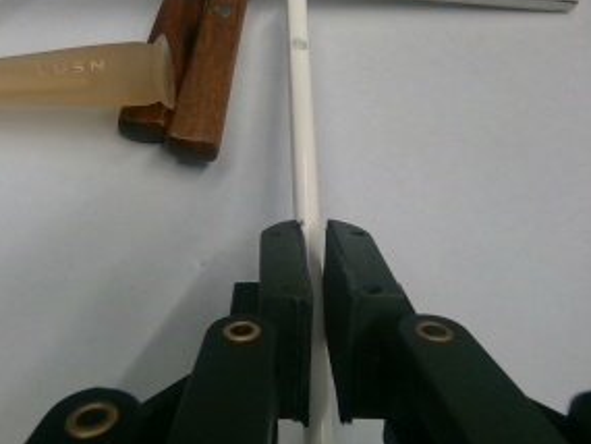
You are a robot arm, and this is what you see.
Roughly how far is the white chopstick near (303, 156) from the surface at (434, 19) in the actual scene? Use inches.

Somewhere around 4.3 in.

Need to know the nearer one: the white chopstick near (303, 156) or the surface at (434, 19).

The white chopstick near (303, 156), I think.

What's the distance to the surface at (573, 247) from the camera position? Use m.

It's roughly 0.156 m from the lens.

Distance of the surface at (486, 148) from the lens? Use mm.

That's 170 mm.

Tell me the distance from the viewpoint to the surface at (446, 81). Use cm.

It's about 18.2 cm away.

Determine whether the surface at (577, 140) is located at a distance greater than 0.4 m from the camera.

no

